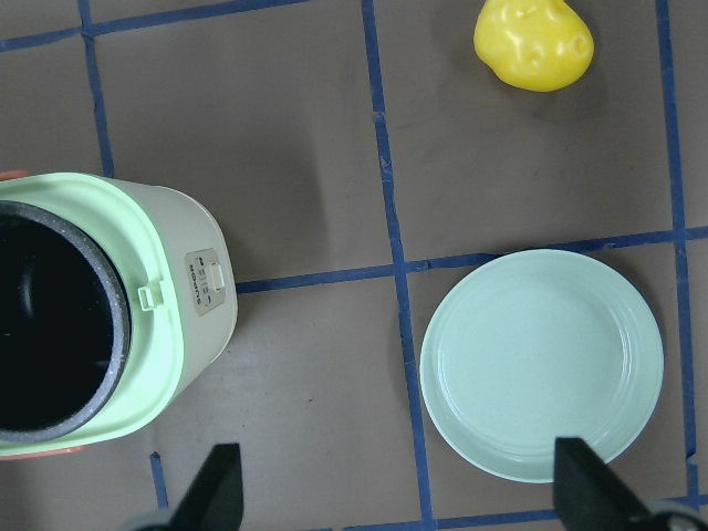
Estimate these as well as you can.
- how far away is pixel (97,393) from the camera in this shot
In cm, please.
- 28.9 centimeters
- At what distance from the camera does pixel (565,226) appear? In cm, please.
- 44.1 centimeters
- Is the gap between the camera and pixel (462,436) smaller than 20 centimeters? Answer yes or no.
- no
